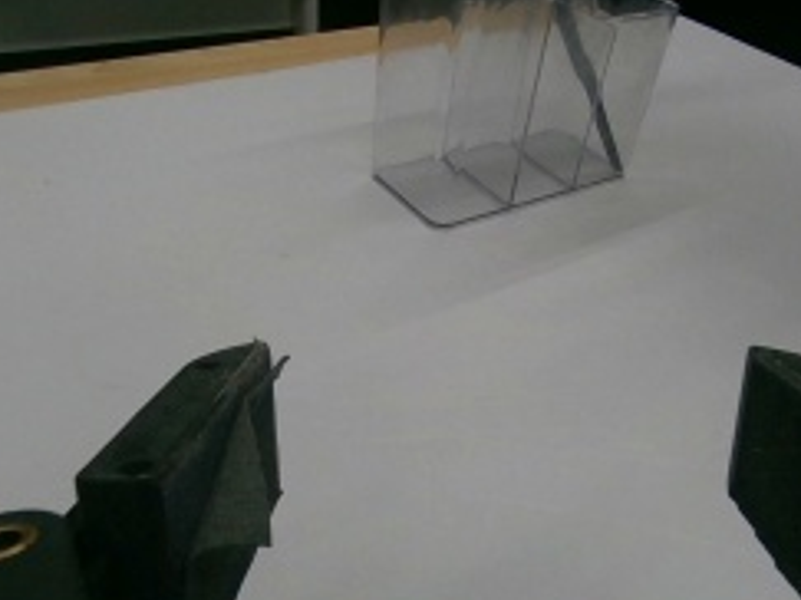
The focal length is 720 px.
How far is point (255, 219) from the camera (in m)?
0.314
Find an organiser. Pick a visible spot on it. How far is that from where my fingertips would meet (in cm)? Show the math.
Where the fingertips would meet: at (500, 400), depth ≈ 11.2 cm
Organiser: at (525, 44), depth ≈ 28.1 cm
Forward = object depth - fingertip depth = 28.1 - 11.2 = 16.9 cm
Right of the fingertips ≈ 2.6 cm
Down from the fingertips ≈ -13.0 cm
Total distance = √(forward² + right² + down²) = √(16.9² + 2.6² + (-13.0)²) = 21.5 cm
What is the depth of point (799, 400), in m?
0.079
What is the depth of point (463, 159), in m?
0.303
